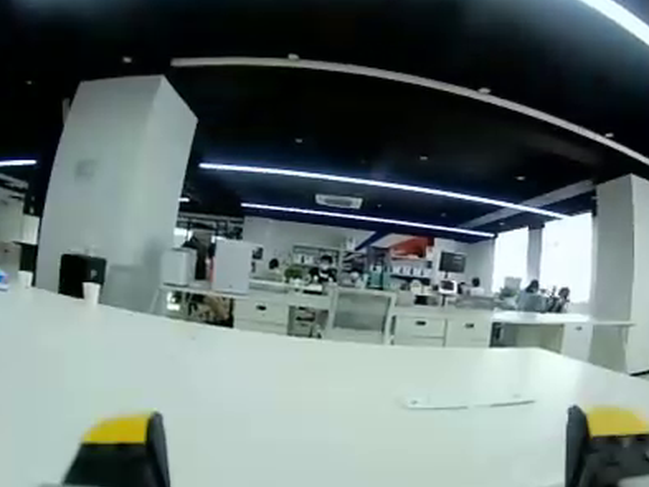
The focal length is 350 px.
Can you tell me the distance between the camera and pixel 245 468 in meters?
0.325

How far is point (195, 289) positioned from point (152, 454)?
2.607 m

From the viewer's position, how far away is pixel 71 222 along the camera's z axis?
253.2 centimetres

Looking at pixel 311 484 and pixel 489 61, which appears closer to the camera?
pixel 311 484

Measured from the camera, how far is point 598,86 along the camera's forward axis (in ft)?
7.048

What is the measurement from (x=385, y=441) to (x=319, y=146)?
4.306 meters

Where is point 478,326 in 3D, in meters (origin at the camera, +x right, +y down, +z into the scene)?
(1.204, 0.654, 2.504)

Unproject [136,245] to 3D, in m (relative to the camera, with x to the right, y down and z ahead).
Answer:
(-1.643, 0.004, 2.710)

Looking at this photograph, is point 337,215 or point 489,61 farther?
point 337,215

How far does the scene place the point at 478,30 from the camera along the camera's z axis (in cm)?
205.3

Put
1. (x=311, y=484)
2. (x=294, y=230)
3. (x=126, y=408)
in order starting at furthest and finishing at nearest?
1. (x=294, y=230)
2. (x=126, y=408)
3. (x=311, y=484)

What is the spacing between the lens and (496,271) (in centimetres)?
545.0

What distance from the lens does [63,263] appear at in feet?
7.284

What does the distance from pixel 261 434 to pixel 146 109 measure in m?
3.065

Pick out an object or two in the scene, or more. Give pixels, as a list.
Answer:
- flat clear lid (468,400)

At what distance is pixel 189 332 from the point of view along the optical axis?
1019 mm

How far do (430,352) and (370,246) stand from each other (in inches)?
170.19

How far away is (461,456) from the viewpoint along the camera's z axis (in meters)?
0.368
